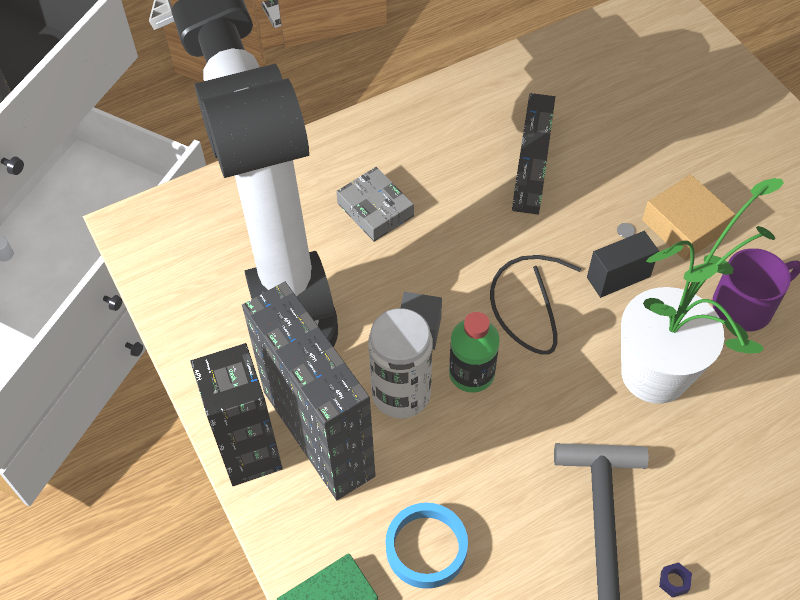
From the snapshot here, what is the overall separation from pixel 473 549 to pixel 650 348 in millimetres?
316

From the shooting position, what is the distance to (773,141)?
158.7 cm

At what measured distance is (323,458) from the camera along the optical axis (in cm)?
122.5

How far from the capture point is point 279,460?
129.1 centimetres

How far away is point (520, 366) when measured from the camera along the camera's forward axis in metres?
1.390

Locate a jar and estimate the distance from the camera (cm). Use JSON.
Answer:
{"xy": [400, 362], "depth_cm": 122.9}

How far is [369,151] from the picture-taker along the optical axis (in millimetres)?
1584

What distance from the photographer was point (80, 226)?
199.6 cm

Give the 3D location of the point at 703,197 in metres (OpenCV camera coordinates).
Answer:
(0.417, -0.141, 1.478)

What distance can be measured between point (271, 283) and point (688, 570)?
0.585m

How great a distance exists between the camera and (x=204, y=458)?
4.348 ft

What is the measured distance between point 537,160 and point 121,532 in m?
1.079

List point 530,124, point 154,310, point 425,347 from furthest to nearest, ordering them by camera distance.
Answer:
1. point 530,124
2. point 154,310
3. point 425,347

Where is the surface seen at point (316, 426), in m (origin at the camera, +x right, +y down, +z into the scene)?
(-0.090, 0.137, 1.162)

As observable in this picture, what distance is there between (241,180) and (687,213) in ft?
2.106

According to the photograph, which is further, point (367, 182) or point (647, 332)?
point (367, 182)

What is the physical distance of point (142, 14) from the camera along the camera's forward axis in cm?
275.1

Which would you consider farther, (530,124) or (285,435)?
(530,124)
